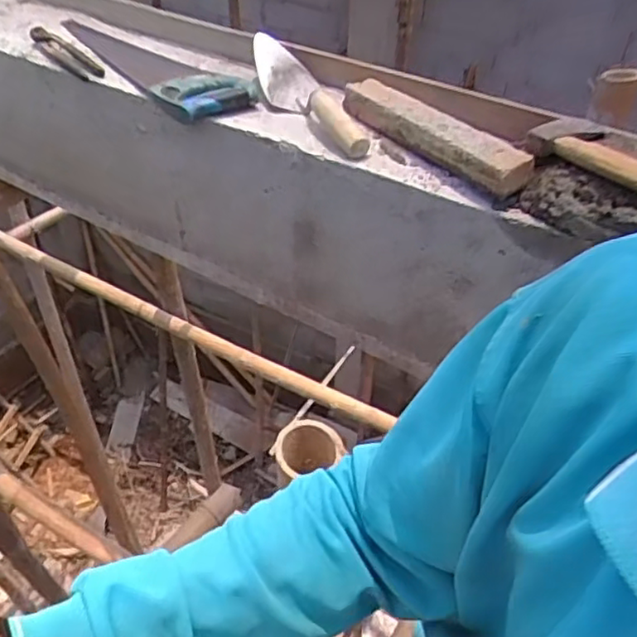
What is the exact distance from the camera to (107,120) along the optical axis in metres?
1.06

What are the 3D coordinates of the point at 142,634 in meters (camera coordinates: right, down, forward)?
(-0.101, 0.181, 0.369)

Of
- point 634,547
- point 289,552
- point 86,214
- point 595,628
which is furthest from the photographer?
point 86,214

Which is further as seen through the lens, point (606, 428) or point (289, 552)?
point (289, 552)

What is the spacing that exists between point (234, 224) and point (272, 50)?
0.27 m

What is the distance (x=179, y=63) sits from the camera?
1.06 metres

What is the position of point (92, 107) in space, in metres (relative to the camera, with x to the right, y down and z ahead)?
(-0.373, -0.349, 1.067)

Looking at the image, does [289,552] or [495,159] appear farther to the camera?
[495,159]

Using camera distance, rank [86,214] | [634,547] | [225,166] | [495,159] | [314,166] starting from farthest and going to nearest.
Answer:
[86,214] > [225,166] > [314,166] > [495,159] > [634,547]

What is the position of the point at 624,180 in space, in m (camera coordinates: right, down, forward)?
(0.344, -0.155, 0.724)

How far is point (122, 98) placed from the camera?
1026 mm

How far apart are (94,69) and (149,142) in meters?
0.14

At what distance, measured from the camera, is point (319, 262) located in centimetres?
102.5

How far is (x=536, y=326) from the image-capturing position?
0.945ft

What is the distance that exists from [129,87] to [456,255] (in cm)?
57.6

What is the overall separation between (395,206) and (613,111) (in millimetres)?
490

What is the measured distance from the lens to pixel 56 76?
1080 millimetres

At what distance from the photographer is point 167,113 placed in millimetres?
970

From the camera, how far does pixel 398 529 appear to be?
394mm

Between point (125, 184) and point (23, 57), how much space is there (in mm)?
270

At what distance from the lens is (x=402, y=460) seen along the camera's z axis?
1.262 ft

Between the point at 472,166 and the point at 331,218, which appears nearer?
the point at 472,166

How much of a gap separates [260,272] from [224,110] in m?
0.27
